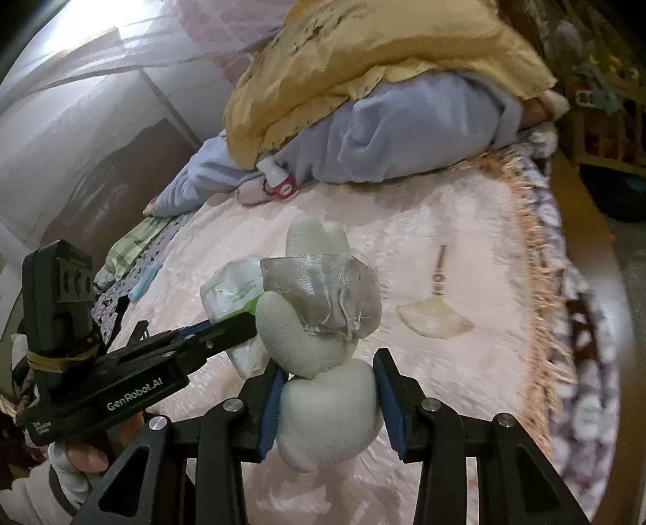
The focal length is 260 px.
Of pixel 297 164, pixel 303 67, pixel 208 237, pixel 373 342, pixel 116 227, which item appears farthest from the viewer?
pixel 116 227

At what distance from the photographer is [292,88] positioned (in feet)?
1.238

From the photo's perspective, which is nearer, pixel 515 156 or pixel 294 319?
pixel 294 319

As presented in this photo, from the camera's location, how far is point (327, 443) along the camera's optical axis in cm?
7.8

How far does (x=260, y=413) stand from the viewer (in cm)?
7.0

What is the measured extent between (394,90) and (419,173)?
132 millimetres

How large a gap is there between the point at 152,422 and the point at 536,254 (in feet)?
0.880

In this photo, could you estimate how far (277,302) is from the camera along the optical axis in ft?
0.320

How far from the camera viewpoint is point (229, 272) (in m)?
0.177

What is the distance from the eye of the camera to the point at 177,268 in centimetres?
65.8

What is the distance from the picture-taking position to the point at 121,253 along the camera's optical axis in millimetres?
1150

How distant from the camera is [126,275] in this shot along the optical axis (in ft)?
3.538

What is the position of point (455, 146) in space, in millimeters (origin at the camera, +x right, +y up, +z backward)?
(164, 150, -273)

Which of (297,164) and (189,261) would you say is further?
(189,261)

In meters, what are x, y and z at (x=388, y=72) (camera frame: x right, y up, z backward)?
(0.084, 0.252, -0.263)

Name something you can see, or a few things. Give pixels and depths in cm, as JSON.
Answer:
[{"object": "white plush toy", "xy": [328, 408], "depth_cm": 8.4}, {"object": "gauzy ribbon", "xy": [324, 295], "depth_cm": 9.7}]

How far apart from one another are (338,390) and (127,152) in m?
2.170

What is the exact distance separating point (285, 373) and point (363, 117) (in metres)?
0.309
